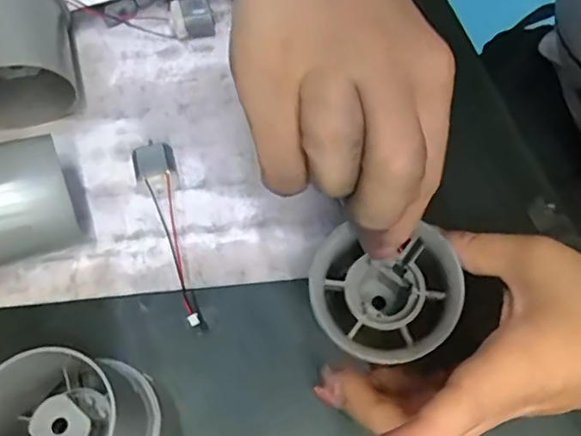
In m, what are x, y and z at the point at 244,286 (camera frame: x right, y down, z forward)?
(-0.021, 0.032, 0.265)

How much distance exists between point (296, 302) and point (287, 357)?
0.082ft

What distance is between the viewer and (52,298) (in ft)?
0.872

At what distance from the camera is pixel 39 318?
0.860 ft

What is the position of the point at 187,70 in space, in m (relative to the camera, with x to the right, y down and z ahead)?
(-0.056, -0.080, 0.312)

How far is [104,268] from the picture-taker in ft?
0.885

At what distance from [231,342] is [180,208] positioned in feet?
0.231

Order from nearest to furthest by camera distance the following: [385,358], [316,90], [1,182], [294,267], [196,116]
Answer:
[316,90], [385,358], [1,182], [294,267], [196,116]

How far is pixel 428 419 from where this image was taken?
0.532ft

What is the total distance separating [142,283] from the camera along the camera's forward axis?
0.265 m

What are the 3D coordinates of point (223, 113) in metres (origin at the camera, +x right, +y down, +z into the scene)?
(-0.035, -0.054, 0.298)

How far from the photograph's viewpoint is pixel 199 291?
0.863ft

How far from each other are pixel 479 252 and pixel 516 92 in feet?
0.744

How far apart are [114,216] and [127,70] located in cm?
8.6

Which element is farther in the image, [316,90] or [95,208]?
[95,208]

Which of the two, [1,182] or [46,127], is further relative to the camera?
[46,127]

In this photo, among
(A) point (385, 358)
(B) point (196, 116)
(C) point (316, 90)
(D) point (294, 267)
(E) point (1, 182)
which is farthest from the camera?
(B) point (196, 116)

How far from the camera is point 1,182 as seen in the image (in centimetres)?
23.9

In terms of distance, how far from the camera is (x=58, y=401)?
217mm

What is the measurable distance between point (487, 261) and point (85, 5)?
24.1 centimetres

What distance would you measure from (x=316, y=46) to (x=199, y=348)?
0.154 meters

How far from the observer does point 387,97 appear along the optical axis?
0.483ft
